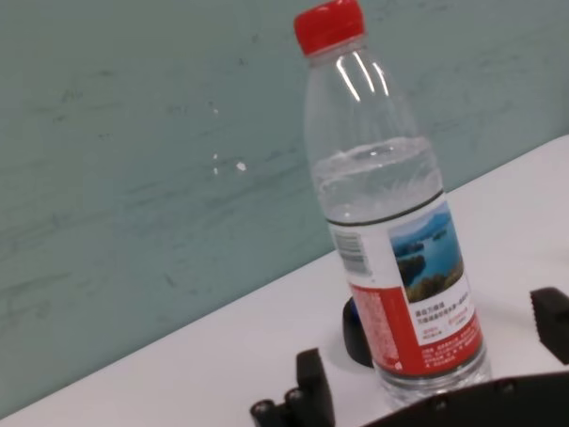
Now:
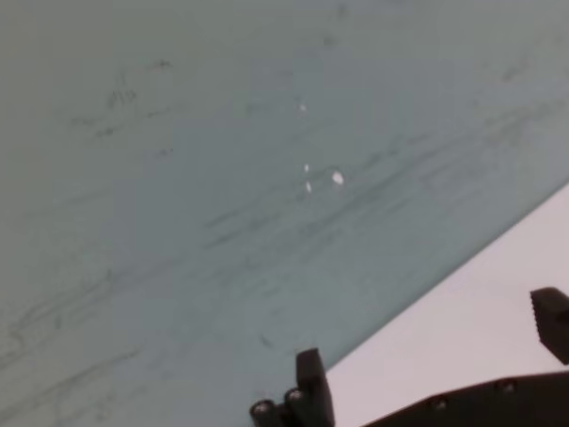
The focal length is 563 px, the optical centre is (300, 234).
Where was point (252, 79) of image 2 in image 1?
[175, 88]
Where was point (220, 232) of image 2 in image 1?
[140, 197]
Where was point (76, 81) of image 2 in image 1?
[40, 82]
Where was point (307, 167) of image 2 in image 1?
[215, 156]
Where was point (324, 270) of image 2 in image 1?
[224, 234]
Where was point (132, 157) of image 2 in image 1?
[76, 137]
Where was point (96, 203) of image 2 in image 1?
[47, 167]
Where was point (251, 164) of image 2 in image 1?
[169, 150]
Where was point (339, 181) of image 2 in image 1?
[243, 169]
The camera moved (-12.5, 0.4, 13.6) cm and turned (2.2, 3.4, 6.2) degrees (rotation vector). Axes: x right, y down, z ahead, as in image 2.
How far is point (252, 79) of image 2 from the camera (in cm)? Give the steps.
Same point in image 1: (175, 88)
Lens distortion: small
Corrected for the turn = (175, 88) rotated by (-2.2, -3.4, -6.2) degrees = (127, 125)
Disparity in x = 127 - 252 = -125 px
Pixels from centre = 127 - 300 = -173 px
Depth = (focal length × move right - pixels from centre × move ahead) / disparity = (563 × (-12.5) - (-173) × 13.6) / (-125) = (-7037.5 - (-2352.8)) / (-125) = -4684.7 / (-125) = 37.5 cm
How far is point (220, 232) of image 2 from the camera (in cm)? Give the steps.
Same point in image 1: (140, 197)
Lens distortion: small
Corrected for the turn = (140, 197) rotated by (-2.2, -3.4, -6.2) degrees = (102, 238)
Disparity in x = 102 - 220 = -118 px
Pixels from centre = 102 - 300 = -198 px
Depth = (focal length × move right - pixels from centre × move ahead) / disparity = (563 × (-12.5) - (-198) × 13.6) / (-118) = (-7037.5 - (-2692.8)) / (-118) = -4344.7 / (-118) = 36.8 cm
